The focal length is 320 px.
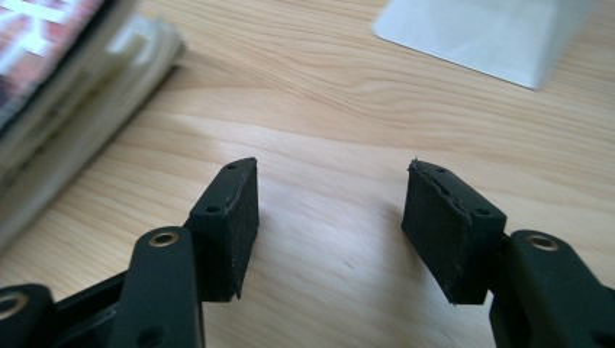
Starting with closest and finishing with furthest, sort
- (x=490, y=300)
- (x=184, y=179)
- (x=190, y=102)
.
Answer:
(x=490, y=300), (x=184, y=179), (x=190, y=102)

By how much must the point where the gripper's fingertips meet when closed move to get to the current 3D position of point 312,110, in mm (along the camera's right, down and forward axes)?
(-6, -33, 22)

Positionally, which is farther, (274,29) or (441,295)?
(274,29)

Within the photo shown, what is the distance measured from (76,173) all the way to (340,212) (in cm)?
9.9

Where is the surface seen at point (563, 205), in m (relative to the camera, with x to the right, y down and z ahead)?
(0.092, 0.011, 0.112)

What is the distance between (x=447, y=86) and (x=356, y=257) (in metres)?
0.093

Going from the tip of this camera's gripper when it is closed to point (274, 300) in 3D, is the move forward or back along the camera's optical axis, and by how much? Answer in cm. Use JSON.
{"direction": "back", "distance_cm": 1.8}

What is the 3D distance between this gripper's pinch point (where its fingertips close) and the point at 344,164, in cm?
1.4

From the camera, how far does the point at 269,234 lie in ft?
0.344

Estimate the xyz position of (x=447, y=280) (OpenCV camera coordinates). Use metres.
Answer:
(0.033, 0.025, 0.073)

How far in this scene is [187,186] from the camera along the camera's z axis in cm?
11.4

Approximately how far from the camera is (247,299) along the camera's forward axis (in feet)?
0.308

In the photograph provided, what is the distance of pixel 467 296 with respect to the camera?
0.233 ft

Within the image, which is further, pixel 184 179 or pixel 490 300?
pixel 184 179

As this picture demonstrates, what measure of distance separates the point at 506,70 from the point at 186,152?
0.150 meters

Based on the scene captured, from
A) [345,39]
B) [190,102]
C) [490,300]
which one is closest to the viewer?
[490,300]

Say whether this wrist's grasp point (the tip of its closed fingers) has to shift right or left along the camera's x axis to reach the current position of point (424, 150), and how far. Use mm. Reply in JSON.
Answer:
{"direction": "right", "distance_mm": 37}

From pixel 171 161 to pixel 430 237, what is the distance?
0.094m

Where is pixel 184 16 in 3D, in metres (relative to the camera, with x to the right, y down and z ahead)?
(-0.066, -0.085, 0.170)

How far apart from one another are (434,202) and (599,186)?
0.283 ft

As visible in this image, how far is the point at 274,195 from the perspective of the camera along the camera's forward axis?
0.113 meters

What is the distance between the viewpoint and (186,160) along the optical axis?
0.394ft

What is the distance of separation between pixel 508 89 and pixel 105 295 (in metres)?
0.167

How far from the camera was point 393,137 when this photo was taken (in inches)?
5.02

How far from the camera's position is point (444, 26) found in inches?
6.56

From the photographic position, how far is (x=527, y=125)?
132 mm

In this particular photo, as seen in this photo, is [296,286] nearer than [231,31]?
Yes
